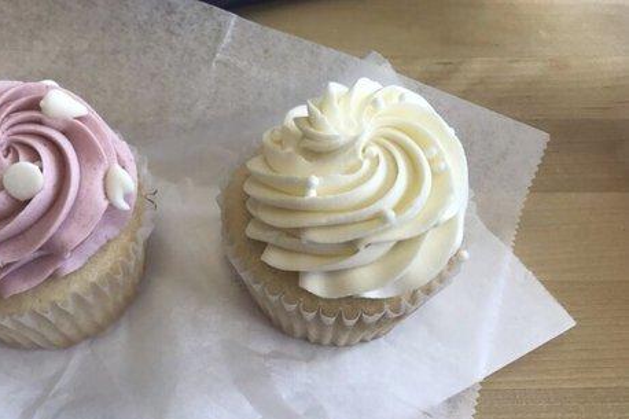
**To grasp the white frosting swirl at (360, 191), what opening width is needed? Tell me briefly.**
Probably around 61 mm.

